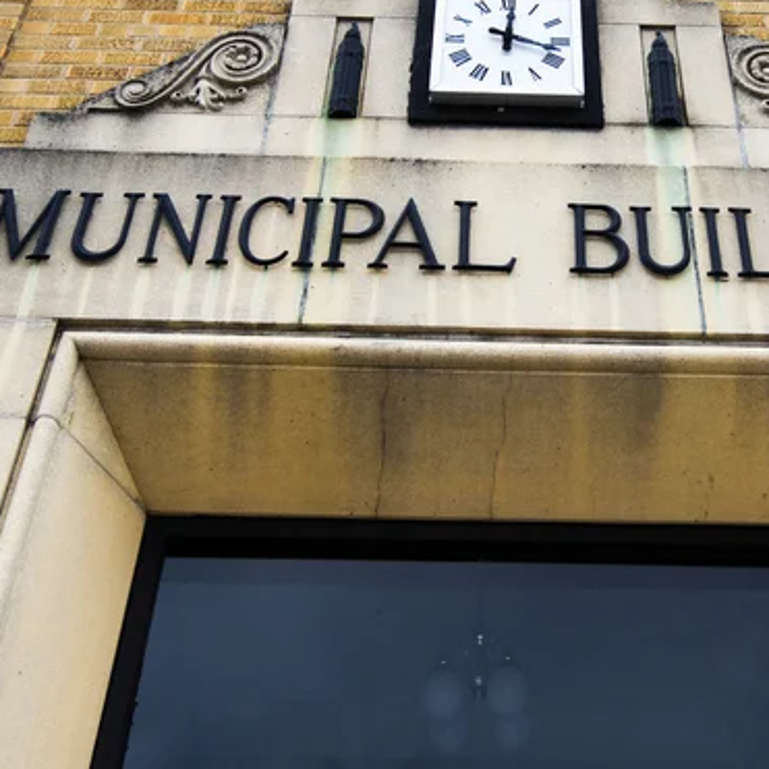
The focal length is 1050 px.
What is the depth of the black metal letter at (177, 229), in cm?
402.7
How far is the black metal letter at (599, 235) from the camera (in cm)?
406.6
